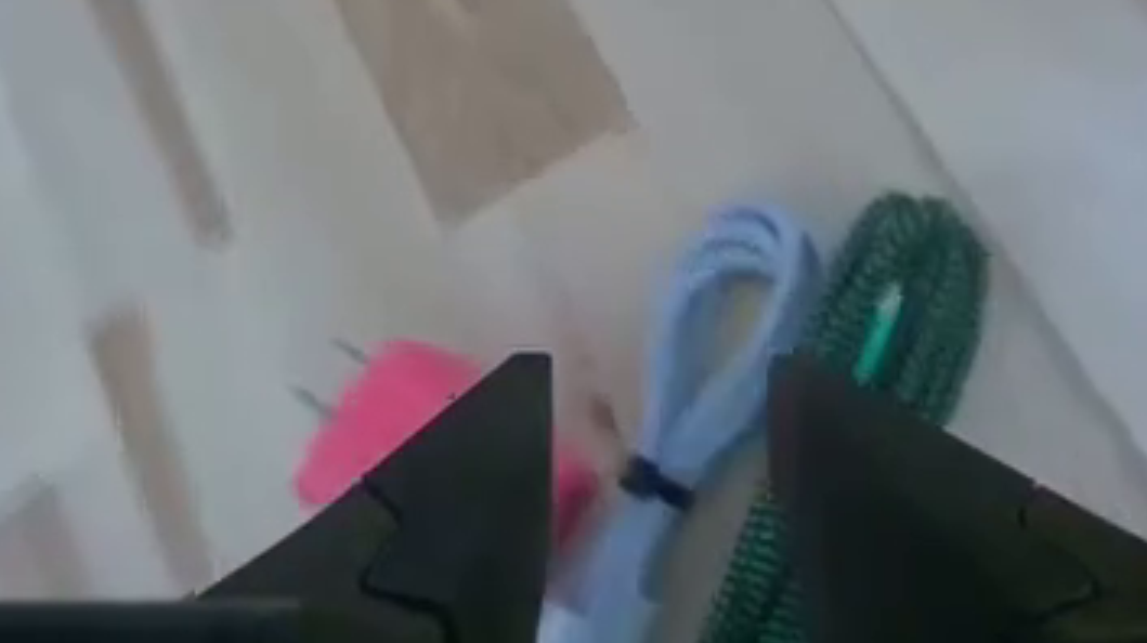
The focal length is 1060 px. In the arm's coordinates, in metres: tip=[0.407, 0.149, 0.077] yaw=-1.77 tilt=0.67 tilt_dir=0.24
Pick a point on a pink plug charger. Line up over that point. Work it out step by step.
Pink plug charger: at (417, 378)
Spot straight below the gripper: (775, 422)
Gap right in the picture ≈ -0.056 m
Gap up in the picture ≈ 0.007 m
Picture right, in the arm's axes = (cos(yaw), sin(yaw)) = (cos(-1.77), sin(-1.77)) = (-0.198, -0.980)
Picture up, in the arm's axes = (-sin(yaw), cos(yaw)) = (0.980, -0.198)
Move = gap right × picture right + gap up × picture up = -0.056 × (-0.198, -0.980) + 0.007 × (0.980, -0.198) = (0.018, 0.053) m
Goal = tip + move = (0.407, 0.149) + (0.018, 0.053) = (0.425, 0.202) m
Distance to move = √(0.018² + 0.053²) = 0.056 m
Lined up already (within 0.02 m)? 0.056 ≥ 0.02, so no
